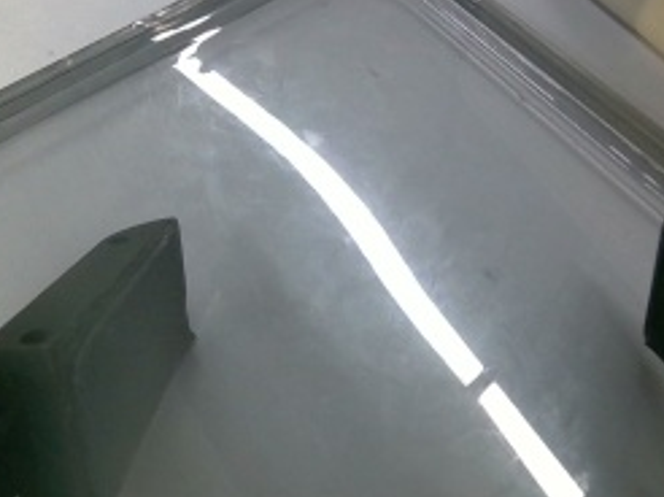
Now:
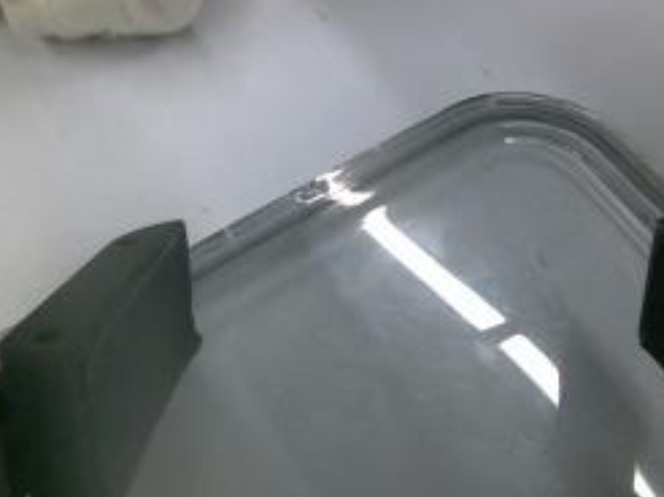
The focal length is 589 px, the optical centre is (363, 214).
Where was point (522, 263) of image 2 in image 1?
[355, 74]
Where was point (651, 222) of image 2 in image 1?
[484, 37]
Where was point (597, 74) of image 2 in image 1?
out of view
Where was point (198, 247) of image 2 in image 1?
[34, 78]
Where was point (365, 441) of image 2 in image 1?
[202, 228]
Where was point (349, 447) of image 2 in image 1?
[185, 233]
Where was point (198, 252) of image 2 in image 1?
[34, 82]
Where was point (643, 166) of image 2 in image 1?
out of view
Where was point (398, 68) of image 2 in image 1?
out of view
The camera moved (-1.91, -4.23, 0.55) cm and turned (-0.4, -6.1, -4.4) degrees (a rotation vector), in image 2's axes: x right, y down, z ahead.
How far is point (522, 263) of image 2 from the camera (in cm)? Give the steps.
Same point in image 1: (355, 74)
Lens distortion: small
Corrected for the turn = (355, 74) rotated by (0.4, 6.1, 4.4) degrees = (429, 71)
Disparity in y = 71 − 263 = -192 px
Pixels from centre = 71 − 214 = -143 px
Depth = (focal length × move down − pixels from centre × move ahead) ÷ disparity = (589 × (-4.23) − (-143) × 0.55) ÷ (-192) = (-2491.47 − (-78.65)) ÷ (-192) = -2412.82 ÷ (-192) = 12.6 cm
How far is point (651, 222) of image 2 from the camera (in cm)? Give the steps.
Same point in image 1: (484, 37)
Lens distortion: small
Corrected for the turn = (484, 37) rotated by (0.4, 6.1, 4.4) degrees = (565, 40)
Disparity in y = 40 − 222 = -182 px
Pixels from centre = 40 − 214 = -174 px
Depth = (focal length × move down − pixels from centre × move ahead) ÷ disparity = (589 × (-4.23) − (-174) × 0.55) ÷ (-182) = (-2491.47 − (-95.7)) ÷ (-182) = -2395.77 ÷ (-182) = 13.2 cm
